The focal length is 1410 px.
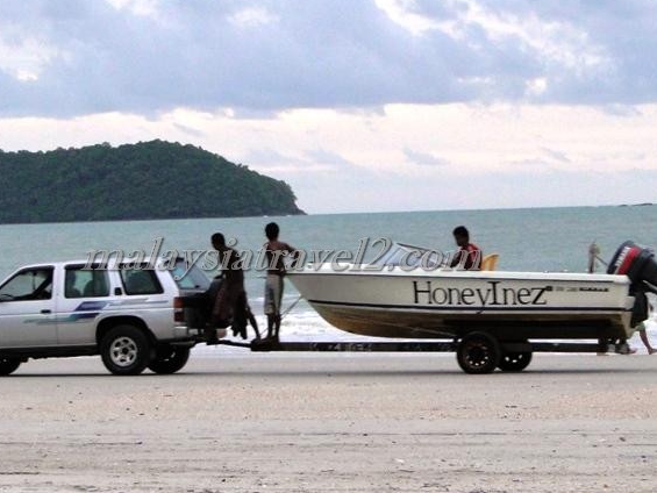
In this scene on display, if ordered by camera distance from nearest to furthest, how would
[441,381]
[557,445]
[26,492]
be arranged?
[26,492], [557,445], [441,381]

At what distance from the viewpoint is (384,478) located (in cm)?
912

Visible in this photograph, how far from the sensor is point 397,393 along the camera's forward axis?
15382 mm

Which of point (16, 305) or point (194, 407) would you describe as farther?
point (16, 305)

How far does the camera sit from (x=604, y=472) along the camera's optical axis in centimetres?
929

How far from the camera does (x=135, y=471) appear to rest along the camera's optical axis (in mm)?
9528

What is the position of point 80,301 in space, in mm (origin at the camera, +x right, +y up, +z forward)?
(-3248, -725, 18458)

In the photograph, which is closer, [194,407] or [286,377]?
[194,407]

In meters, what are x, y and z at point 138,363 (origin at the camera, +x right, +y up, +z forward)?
(-2.47, -1.52, 18.35)

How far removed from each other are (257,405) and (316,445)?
10.9ft

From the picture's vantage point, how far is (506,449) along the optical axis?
10.5 meters

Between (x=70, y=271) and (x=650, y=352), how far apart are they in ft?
27.5

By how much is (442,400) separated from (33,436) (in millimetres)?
4533

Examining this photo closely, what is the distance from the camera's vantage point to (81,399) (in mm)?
15133

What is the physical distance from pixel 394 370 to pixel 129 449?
9157 millimetres

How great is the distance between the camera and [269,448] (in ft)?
35.1

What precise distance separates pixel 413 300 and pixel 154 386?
344cm

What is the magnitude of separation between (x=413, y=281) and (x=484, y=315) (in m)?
0.97

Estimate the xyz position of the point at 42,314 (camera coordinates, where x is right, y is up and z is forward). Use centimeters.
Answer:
(-377, -90, 1855)

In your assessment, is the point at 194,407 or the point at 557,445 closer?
the point at 557,445

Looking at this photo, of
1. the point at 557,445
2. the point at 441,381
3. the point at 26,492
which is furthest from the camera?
the point at 441,381

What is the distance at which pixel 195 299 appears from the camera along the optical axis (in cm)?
1823

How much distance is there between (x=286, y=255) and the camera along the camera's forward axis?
17929 millimetres
